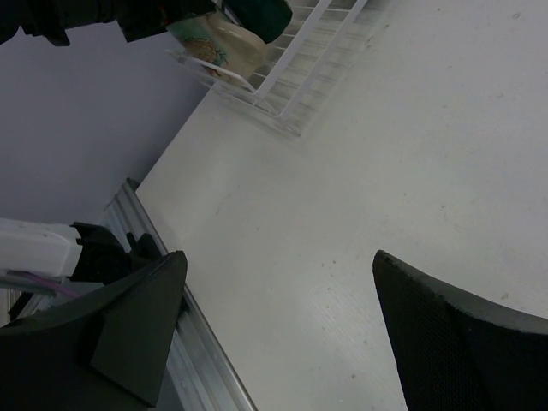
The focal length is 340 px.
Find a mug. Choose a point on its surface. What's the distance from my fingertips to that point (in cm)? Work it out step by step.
Where the fingertips would meet: pixel (277, 251), depth ≈ 14.9 cm
Mug: pixel (214, 40), depth ≈ 49.4 cm
Forward = object depth − fingertip depth = 49.4 − 14.9 = 34.5 cm
Right of the fingertips ≈ -9.7 cm
Down from the fingertips ≈ -26.9 cm
Total distance = √(forward² + right² + down²) = √(34.5² + (-9.7)² + (-26.9)²) = 44.8 cm
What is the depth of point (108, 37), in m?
0.59
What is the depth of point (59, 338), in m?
0.07
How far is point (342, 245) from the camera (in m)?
0.40
